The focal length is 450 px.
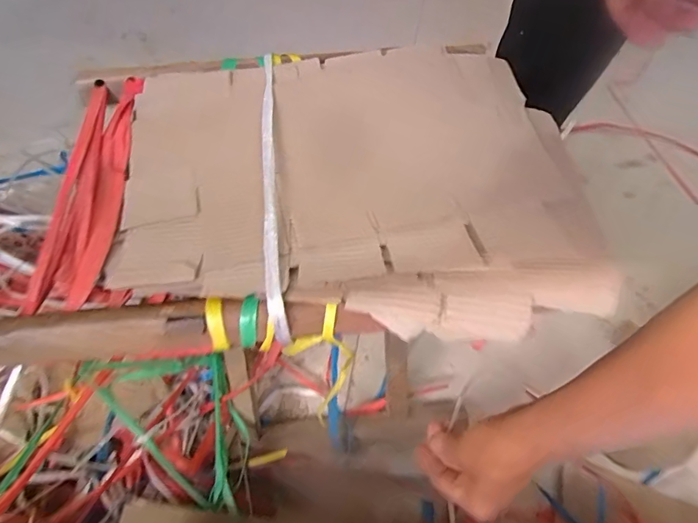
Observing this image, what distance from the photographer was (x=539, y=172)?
28.0 cm

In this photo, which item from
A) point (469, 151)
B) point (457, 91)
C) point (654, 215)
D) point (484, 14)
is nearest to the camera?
point (469, 151)

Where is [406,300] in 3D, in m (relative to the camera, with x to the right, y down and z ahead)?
(0.028, 0.019, 0.223)

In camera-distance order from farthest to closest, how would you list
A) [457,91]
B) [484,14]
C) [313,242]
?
[484,14]
[457,91]
[313,242]

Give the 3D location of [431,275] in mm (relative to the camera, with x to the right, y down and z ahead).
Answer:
(41, 7, 227)

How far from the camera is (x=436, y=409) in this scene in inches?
20.01

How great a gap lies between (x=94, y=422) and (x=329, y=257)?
0.36 meters

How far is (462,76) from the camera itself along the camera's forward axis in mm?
338

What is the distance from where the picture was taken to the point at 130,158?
0.991 ft

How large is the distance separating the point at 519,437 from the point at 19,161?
0.79 metres

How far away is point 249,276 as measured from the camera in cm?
23.5

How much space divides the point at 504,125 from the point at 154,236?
9.43 inches

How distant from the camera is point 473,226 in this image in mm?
253

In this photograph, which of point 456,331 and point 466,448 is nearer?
point 456,331

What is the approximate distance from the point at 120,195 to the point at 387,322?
0.623 ft

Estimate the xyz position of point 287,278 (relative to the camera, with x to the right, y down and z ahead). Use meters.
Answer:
(-0.032, 0.009, 0.233)

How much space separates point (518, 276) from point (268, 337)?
0.13 meters

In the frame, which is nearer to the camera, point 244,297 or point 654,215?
point 244,297

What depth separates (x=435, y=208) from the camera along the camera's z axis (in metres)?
0.27

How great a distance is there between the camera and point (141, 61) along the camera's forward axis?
0.87 meters

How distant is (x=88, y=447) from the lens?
45.0cm

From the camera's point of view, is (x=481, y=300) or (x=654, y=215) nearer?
(x=481, y=300)

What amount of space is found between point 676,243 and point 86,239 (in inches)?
30.87
